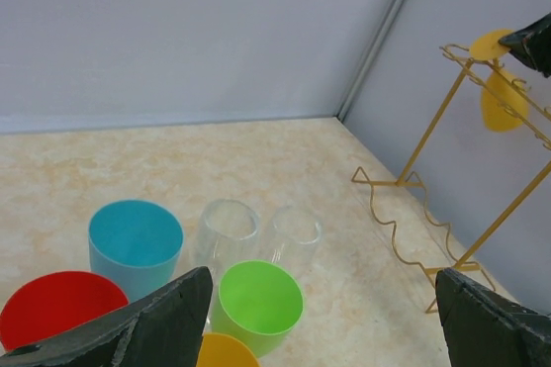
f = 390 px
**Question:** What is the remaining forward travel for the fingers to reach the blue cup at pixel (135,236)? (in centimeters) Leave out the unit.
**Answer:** 17.1

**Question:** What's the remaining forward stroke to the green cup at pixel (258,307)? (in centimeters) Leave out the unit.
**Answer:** 12.5

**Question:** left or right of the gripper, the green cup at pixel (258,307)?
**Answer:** left

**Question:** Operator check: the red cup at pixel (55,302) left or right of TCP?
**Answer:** left

